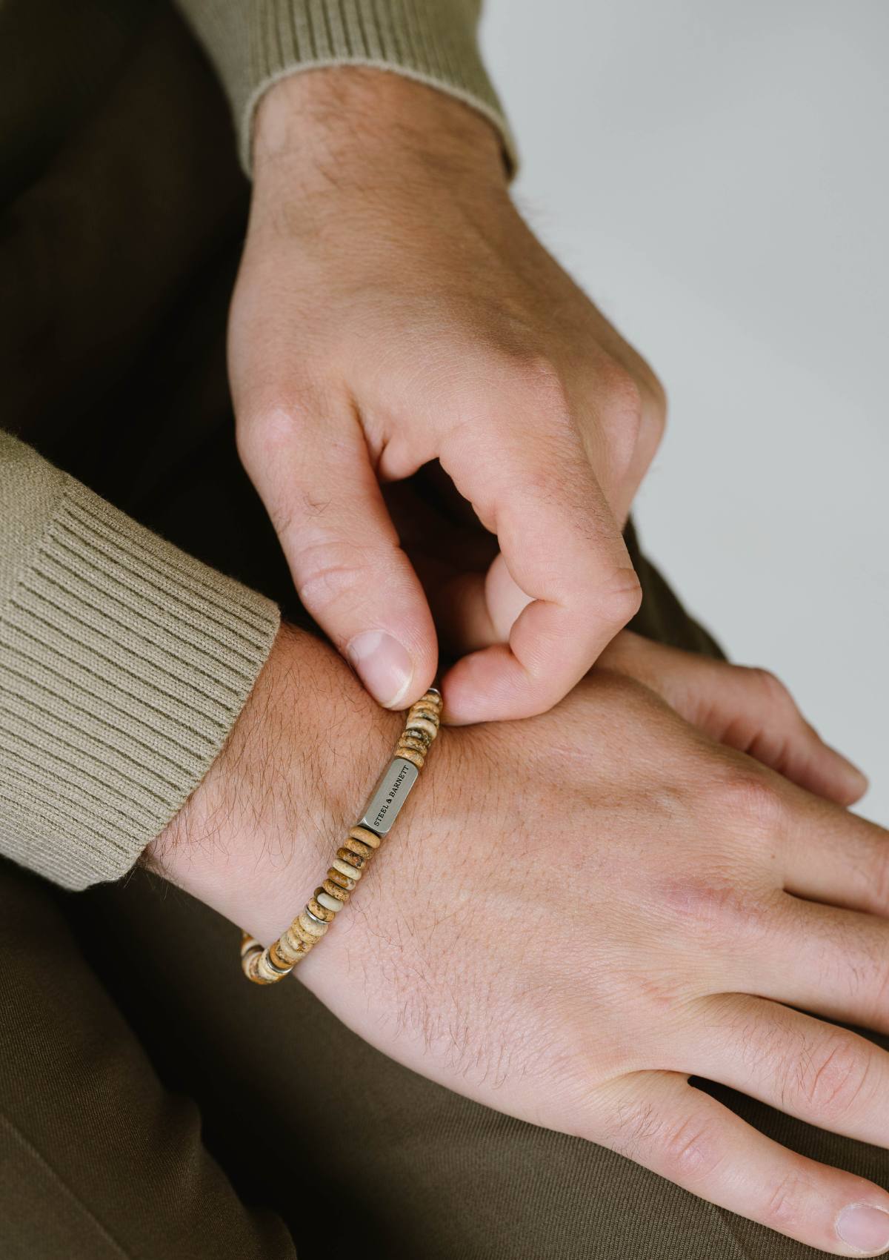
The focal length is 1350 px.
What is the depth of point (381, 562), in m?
0.289
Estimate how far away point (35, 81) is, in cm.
32.5
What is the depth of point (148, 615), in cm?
26.6
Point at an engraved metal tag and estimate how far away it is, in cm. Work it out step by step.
Location: (390, 795)
Endpoints: (370, 829), (408, 761)
Apparent size = √((408 - 370)² + (829 - 761)²) = 78 px
True size ≈ 1.6 cm
Distance = focal length · true size / apparent size = 1350 · 1.6 / 78 = 27.7 cm
